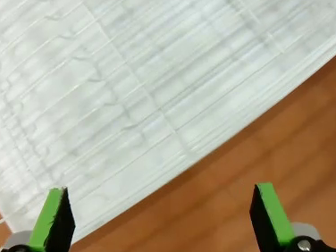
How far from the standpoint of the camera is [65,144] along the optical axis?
293 mm

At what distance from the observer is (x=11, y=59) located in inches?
11.84

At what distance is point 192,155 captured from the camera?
283 millimetres

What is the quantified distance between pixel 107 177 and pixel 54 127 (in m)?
0.070

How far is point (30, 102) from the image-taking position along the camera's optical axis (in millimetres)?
297

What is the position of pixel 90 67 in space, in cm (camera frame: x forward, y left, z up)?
(29.4, 7.2, 5.4)

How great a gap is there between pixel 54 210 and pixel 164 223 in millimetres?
172

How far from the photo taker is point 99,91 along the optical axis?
0.960ft

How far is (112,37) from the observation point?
29.3 centimetres

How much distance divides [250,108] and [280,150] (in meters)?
0.047

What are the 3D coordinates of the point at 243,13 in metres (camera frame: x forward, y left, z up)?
(0.285, -0.072, 0.105)

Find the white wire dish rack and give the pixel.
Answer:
(141, 45)

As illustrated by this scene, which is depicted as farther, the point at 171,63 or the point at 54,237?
the point at 171,63

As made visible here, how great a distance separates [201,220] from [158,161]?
6.6 cm

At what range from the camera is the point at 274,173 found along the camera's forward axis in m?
0.280

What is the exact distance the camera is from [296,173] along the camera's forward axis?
0.278 meters

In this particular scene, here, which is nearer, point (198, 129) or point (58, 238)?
point (58, 238)
